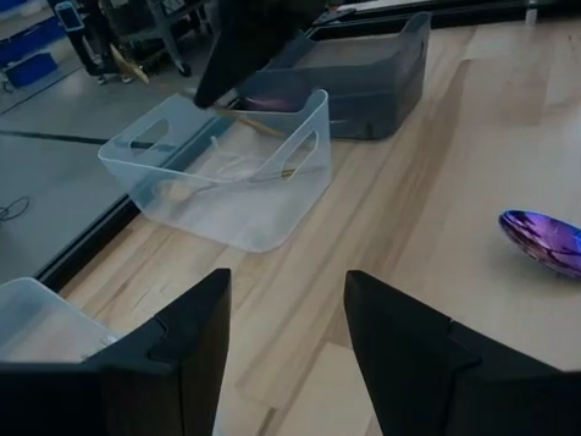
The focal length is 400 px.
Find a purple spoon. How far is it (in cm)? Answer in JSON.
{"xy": [558, 244], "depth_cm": 23.0}
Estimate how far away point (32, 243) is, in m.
2.081
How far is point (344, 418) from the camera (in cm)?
21.3
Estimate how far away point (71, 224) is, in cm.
212.7
